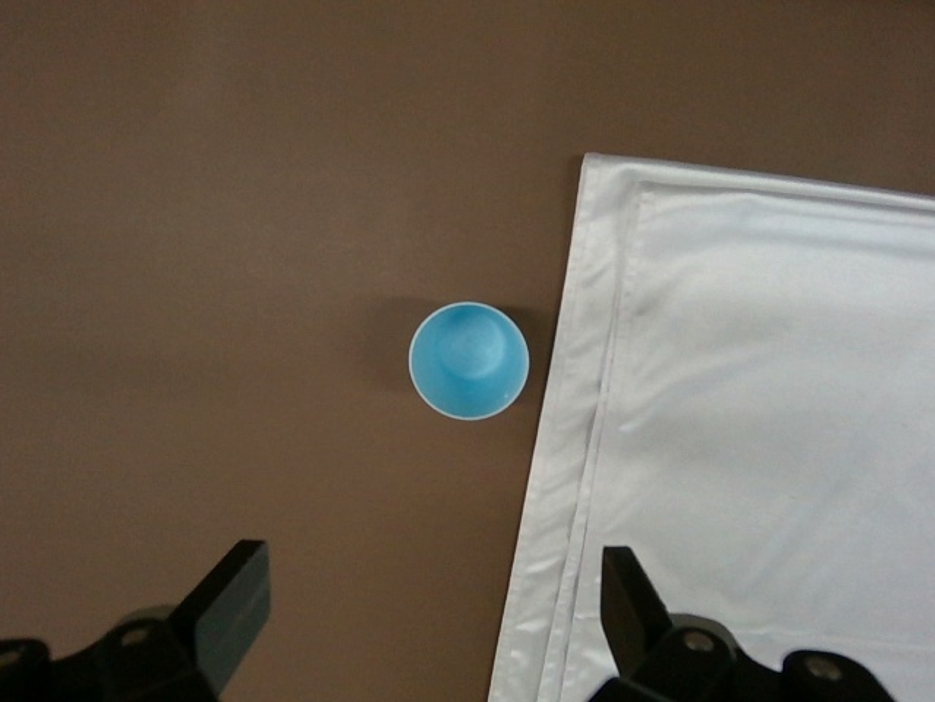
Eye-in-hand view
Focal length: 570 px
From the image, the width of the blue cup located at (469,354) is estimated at 0.084 metres.
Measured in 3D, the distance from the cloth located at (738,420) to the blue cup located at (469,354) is 0.218 metres.
